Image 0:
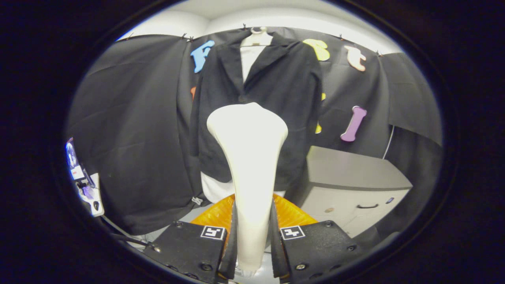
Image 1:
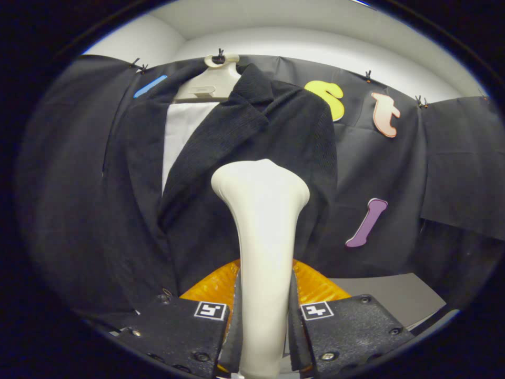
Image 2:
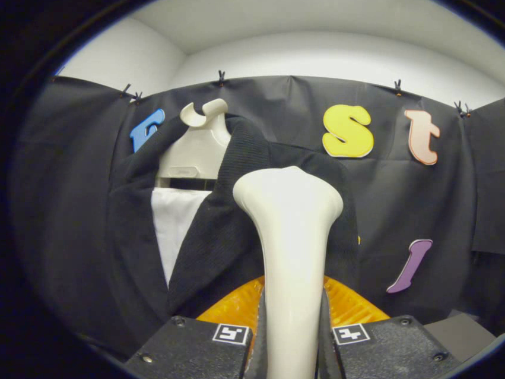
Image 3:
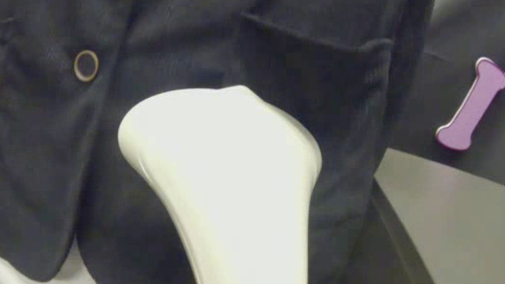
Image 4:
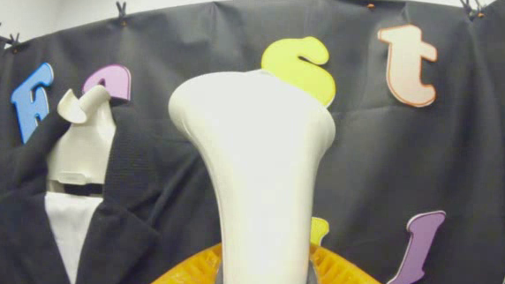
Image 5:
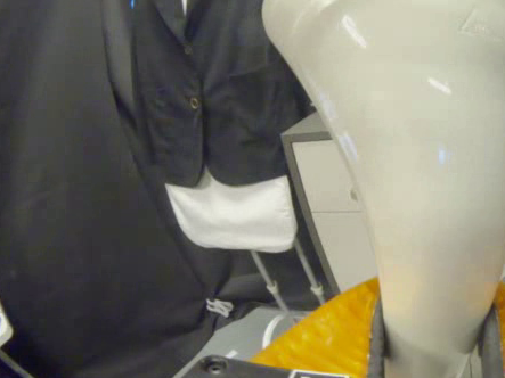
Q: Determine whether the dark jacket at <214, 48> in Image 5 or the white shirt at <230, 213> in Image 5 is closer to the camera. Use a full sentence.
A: Of the white shirt at <230, 213> in Image 5 and the dark jacket at <214, 48> in Image 5, the one nearer the lens is the dark jacket.
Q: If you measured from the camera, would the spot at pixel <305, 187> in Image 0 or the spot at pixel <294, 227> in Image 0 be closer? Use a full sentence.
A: Of the spot at pixel <305, 187> in Image 0 and the spot at pixel <294, 227> in Image 0, the shallower in depth is the spot at pixel <294, 227> in Image 0.
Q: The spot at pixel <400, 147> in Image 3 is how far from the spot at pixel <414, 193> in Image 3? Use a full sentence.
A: In the real scene, the spot at pixel <414, 193> in Image 3 and the spot at pixel <400, 147> in Image 3 are separated by 50.5 cm, point to point.
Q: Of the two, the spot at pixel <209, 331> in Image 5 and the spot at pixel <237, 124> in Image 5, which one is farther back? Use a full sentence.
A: Of the spot at pixel <209, 331> in Image 5 and the spot at pixel <237, 124> in Image 5, the one sitting further away is the spot at pixel <209, 331> in Image 5.
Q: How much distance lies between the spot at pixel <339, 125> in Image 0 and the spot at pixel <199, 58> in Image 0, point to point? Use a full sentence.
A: distance from the spot at pixel <339, 125> in Image 0 to the spot at pixel <199, 58> in Image 0 is roughly 124.9 cm
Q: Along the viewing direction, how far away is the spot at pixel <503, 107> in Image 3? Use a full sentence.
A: The distance between the lens and the spot at pixel <503, 107> in Image 3 is 64.2 cm.
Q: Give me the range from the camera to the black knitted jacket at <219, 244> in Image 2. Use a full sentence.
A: Seen from the camera, the black knitted jacket at <219, 244> in Image 2 lies at a depth of 18.3 cm.
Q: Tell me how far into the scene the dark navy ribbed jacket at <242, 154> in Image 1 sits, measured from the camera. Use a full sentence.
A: The camera is separated from the dark navy ribbed jacket at <242, 154> in Image 1 by 20.6 cm.
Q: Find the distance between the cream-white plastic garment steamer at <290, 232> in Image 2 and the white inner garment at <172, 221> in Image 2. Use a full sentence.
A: In the real scene, the cream-white plastic garment steamer at <290, 232> in Image 2 and the white inner garment at <172, 221> in Image 2 are separated by 17.3 cm, point to point.
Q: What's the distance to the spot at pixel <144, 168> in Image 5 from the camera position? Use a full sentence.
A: The camera sees the spot at pixel <144, 168> in Image 5 at a depth of 150.4 cm.
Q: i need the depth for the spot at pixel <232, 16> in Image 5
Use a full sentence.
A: The distance between the lens and the spot at pixel <232, 16> in Image 5 is 65.7 cm.
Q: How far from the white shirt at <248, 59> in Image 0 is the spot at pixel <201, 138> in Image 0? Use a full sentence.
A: A straight line from the spot at pixel <201, 138> in Image 0 to the white shirt at <248, 59> in Image 0 would be 35.8 cm long.
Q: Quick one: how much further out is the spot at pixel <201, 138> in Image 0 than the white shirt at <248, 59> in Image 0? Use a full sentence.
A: Relative to the camera, the spot at pixel <201, 138> in Image 0 is deeper than the white shirt at <248, 59> in Image 0 by 9.0 cm.
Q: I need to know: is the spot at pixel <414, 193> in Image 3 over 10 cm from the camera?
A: yes
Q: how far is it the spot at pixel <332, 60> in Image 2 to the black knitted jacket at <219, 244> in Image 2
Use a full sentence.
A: A string stretched from the spot at pixel <332, 60> in Image 2 to the black knitted jacket at <219, 244> in Image 2 would measure 102.2 cm.
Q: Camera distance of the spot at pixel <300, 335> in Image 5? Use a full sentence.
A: Seen from the camera, the spot at pixel <300, 335> in Image 5 lies at a depth of 10.7 cm.
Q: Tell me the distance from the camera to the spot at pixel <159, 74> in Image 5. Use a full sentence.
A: From the look of it, the spot at pixel <159, 74> in Image 5 is 79.2 cm from the camera.
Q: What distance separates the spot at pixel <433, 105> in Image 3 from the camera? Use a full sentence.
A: The camera is separated from the spot at pixel <433, 105> in Image 3 by 65.9 cm.
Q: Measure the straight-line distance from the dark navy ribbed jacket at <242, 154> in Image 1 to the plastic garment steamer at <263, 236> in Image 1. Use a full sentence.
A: The vector from the dark navy ribbed jacket at <242, 154> in Image 1 to the plastic garment steamer at <263, 236> in Image 1 has a length of 12.8 cm.
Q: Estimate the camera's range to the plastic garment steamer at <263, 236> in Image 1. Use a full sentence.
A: The distance from the camera to the plastic garment steamer at <263, 236> in Image 1 comes out to 11.2 cm.
